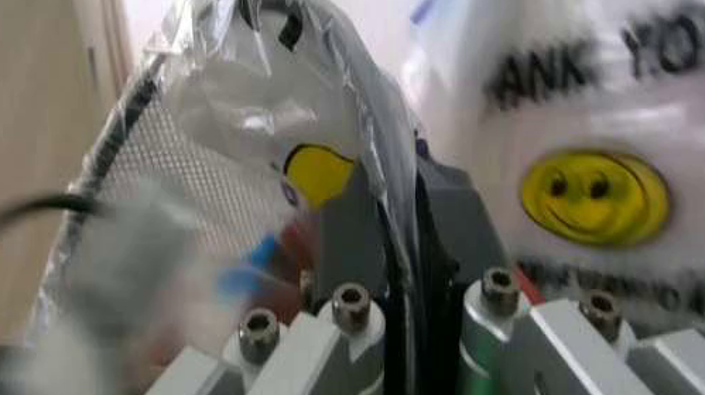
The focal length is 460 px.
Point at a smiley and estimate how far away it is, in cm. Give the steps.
Pixel: (588, 196)
Edges: (520, 193), (670, 203)
Size in pixels = √((670 − 520)² + (203 − 193)²) = 150 px
True size ≈ 11.8 cm
Depth = focal length × true size / size in pixels = 460 × 11.8 / 150 = 36.2 cm
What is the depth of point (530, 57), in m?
0.406
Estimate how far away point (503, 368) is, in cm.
9.1
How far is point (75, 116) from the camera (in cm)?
201.7
